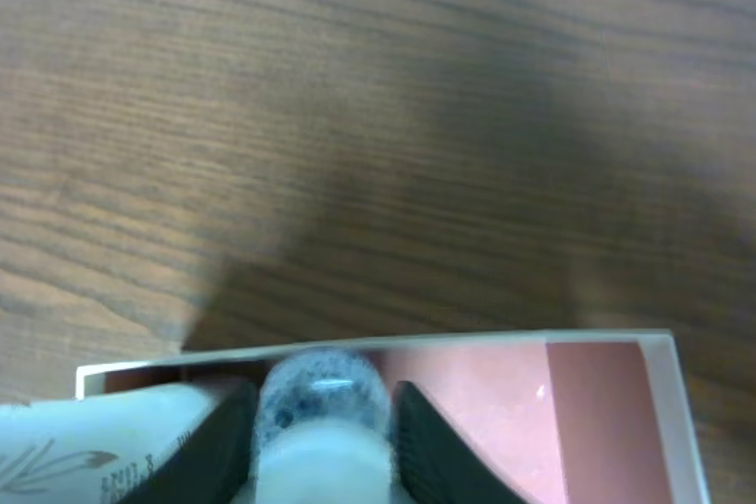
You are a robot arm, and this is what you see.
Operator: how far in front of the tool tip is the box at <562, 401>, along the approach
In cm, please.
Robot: 10.3 centimetres.
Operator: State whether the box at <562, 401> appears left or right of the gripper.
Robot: Right.
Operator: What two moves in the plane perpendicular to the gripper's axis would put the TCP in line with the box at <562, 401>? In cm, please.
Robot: Right 11.7 centimetres, down 9.0 centimetres.
